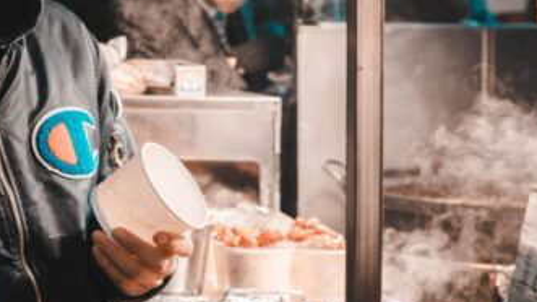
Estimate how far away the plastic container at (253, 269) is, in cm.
305.3
